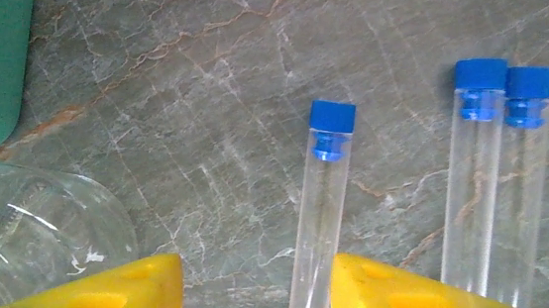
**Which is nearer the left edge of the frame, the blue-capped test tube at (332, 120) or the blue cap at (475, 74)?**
the blue-capped test tube

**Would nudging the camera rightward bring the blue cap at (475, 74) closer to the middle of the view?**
yes

